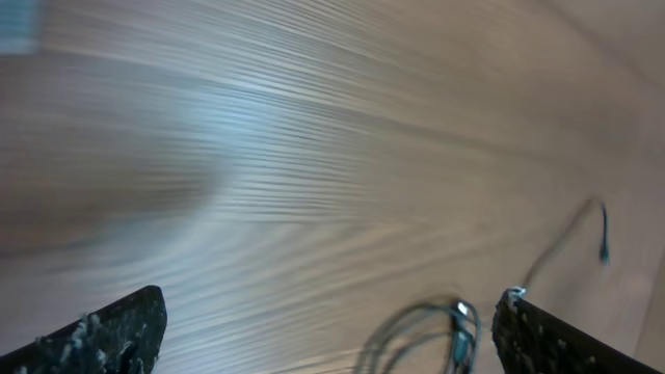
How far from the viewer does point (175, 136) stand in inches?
7.85

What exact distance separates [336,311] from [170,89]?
0.701 ft

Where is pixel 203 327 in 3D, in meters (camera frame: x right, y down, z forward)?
(-0.090, 0.096, 0.231)

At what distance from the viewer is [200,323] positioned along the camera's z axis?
23.0 centimetres

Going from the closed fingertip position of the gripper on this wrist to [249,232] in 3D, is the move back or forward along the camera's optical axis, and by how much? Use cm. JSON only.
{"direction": "forward", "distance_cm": 14.1}

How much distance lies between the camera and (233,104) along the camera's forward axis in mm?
214

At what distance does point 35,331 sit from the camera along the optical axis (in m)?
0.181

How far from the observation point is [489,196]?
38.2 centimetres

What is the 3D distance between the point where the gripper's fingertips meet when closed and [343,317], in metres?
0.219

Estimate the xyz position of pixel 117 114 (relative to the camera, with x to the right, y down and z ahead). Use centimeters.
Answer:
(-11.8, -4.0, 18.2)

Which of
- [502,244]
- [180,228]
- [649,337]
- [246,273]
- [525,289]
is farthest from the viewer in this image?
[649,337]

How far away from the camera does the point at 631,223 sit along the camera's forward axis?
652mm

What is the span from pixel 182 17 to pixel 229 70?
37 mm

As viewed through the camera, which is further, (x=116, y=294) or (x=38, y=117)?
(x=116, y=294)

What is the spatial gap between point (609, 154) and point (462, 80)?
387 mm

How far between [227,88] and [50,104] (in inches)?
3.50

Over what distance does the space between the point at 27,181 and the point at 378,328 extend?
289 millimetres

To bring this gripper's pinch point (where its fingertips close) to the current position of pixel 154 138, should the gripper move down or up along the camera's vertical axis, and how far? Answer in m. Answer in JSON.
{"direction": "up", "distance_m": 0.062}

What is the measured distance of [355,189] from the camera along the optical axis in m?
0.279

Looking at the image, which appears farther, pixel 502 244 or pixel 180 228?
pixel 502 244

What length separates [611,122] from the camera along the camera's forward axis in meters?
0.517

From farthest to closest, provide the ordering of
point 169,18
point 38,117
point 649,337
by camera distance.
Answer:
point 649,337, point 169,18, point 38,117

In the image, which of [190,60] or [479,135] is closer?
[190,60]

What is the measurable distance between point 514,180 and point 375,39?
10.09 inches

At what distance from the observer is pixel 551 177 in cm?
44.8

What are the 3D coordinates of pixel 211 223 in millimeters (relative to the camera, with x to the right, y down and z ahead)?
(-80, 23, 221)

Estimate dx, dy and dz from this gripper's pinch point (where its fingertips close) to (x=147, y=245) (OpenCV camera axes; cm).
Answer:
(-11.2, 0.1, 10.7)
